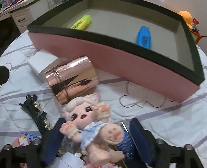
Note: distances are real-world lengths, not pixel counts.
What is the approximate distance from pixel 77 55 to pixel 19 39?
0.215 metres

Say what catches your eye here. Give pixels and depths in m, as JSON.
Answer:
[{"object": "blue box", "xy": [126, 148], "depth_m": 0.095}, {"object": "small doll", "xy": [88, 121], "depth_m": 0.091}, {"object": "rose-gold cylinder", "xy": [72, 80], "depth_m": 0.116}, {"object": "pink box", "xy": [99, 53], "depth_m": 0.136}]

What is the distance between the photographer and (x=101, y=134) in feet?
0.236

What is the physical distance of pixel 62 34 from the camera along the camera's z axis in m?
0.135

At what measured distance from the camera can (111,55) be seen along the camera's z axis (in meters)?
0.131

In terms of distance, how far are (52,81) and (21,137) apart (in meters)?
0.075

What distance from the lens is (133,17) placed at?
26.1 centimetres

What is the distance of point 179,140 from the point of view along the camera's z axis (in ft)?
0.345

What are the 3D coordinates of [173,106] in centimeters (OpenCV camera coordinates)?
(9.9, 3.0, 13.2)

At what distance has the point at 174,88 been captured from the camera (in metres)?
0.122

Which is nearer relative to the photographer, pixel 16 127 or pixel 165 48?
pixel 16 127

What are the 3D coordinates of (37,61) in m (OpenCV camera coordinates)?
(-0.101, -0.036, 0.147)

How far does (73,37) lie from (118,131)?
0.123 metres

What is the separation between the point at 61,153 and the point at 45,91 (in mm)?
88

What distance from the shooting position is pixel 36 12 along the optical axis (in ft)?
2.341

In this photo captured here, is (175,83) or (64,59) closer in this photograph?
(175,83)

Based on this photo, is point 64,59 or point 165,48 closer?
point 64,59

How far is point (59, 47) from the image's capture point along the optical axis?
158mm
